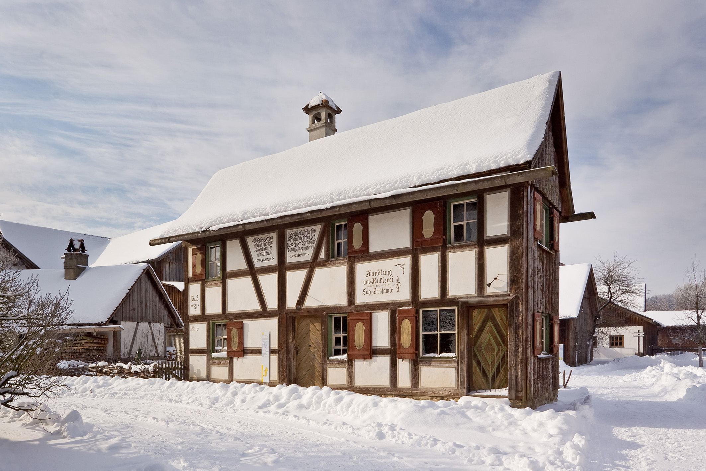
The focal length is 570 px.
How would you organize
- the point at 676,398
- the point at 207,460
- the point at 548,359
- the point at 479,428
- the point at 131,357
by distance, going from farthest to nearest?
the point at 131,357 > the point at 676,398 > the point at 548,359 > the point at 479,428 > the point at 207,460

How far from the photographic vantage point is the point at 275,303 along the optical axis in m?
15.0

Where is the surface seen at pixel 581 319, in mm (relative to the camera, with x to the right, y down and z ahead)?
(13027, 4768, 32312)

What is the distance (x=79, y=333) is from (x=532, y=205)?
21.2 metres

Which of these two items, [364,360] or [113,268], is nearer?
[364,360]

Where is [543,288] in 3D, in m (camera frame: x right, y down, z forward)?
(4.28, 1.19, 12.73)

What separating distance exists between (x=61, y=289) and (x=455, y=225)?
72.3 feet

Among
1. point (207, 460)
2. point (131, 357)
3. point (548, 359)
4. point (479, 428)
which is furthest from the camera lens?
point (131, 357)

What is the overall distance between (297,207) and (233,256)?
3136 mm

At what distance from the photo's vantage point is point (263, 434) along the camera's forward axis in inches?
349

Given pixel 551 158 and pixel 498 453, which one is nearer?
pixel 498 453

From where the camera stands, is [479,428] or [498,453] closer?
[498,453]

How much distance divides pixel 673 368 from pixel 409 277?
17.9 m

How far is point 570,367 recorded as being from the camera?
92.9ft

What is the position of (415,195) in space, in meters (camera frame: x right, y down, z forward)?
(1.31, -0.83, 11.77)

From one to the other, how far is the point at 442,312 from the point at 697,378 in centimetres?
1459

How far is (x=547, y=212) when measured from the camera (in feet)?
45.4

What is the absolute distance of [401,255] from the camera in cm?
1261

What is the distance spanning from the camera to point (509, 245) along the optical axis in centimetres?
1120

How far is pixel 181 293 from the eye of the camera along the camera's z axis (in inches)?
1385

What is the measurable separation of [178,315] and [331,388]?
18.8m

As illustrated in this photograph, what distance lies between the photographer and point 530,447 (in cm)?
809

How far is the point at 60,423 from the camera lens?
8906 millimetres
